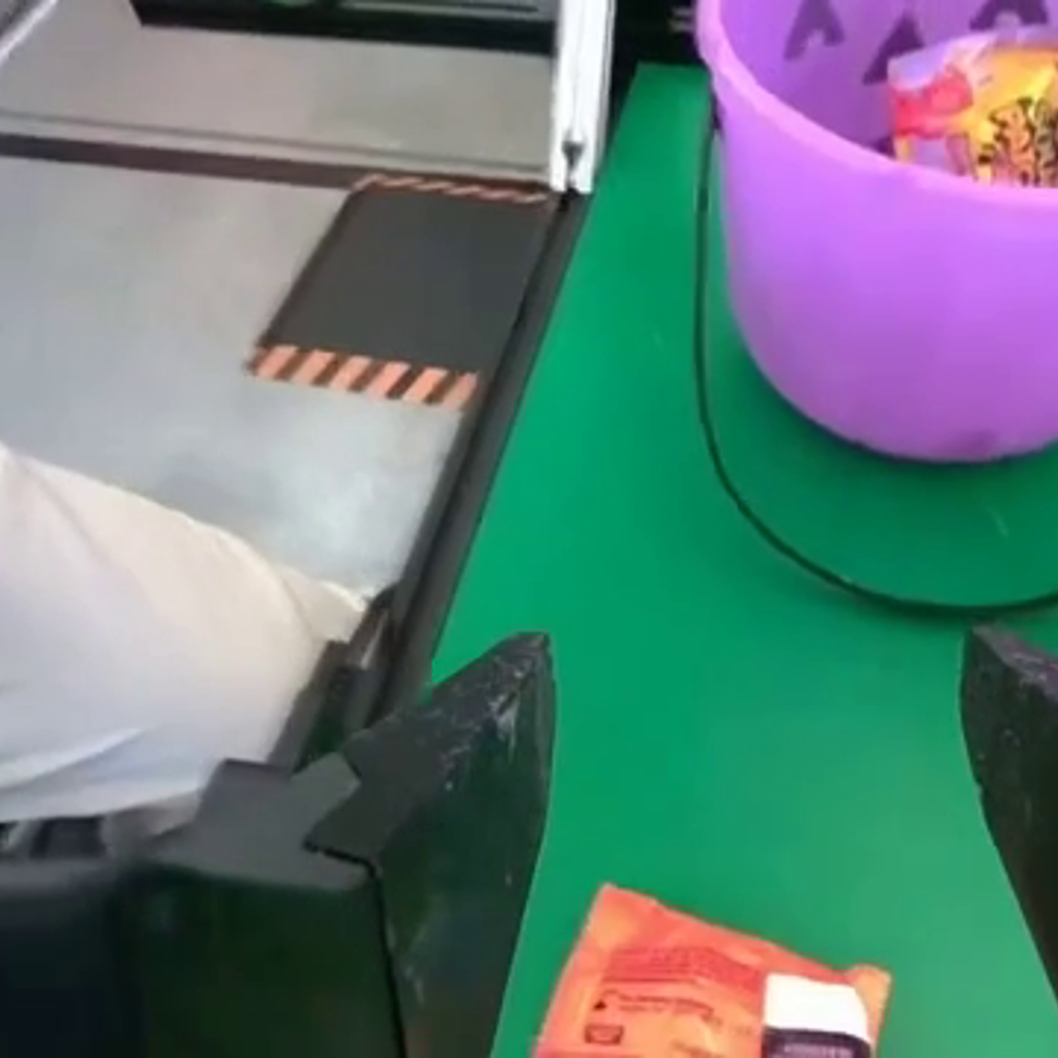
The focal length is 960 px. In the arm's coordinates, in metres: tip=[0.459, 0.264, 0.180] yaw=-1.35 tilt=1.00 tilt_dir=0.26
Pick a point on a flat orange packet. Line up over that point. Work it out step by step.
Flat orange packet: pixel (709, 985)
Going straight down, the gripper lands at: (744, 973)
Error right in the image ~ -0.008 m
Error up in the image ~ -0.003 m
Image right, in the arm's axes = (cos(yaw), sin(yaw)) = (cos(-1.35), sin(-1.35)) = (0.219, -0.976)
Image up, in the arm's axes = (-sin(yaw), cos(yaw)) = (0.976, 0.219)
Move = error right * image right + error up * image up = -0.008 * (0.219, -0.976) + (-0.003) * (0.976, 0.219) = (-0.005, 0.007) m
New position = tip + move = (0.459, 0.264) + (-0.005, 0.007) = (0.454, 0.271) m
Length of the move = sqrt((-0.005)**2 + 0.007**2) = 0.009 m
Lined up already (within 0.02 m)? 0.009 < 0.02, so yes
